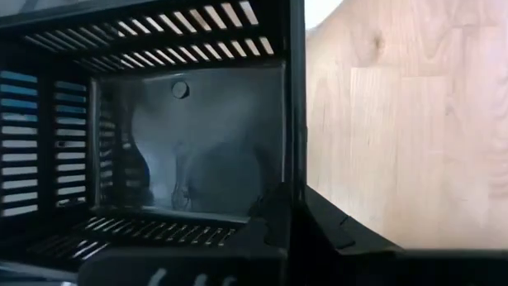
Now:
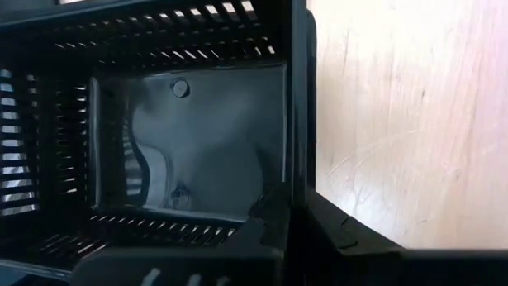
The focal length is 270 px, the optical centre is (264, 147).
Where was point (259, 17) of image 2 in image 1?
moved
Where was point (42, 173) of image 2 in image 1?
moved
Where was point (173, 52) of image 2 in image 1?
moved
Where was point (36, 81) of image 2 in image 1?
moved
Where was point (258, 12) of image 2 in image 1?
moved
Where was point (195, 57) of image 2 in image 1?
moved
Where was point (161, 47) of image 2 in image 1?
moved
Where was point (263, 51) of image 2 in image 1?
moved
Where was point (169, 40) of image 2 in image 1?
moved
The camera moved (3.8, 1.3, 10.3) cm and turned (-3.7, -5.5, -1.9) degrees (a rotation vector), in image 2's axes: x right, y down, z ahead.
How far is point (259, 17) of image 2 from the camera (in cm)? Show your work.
Same point in image 1: it moved, so can't triangulate
Estimated depth ≈ 12.5 cm
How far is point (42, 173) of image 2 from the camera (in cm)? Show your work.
Same point in image 1: it moved, so can't triangulate
Estimated depth ≈ 18.5 cm
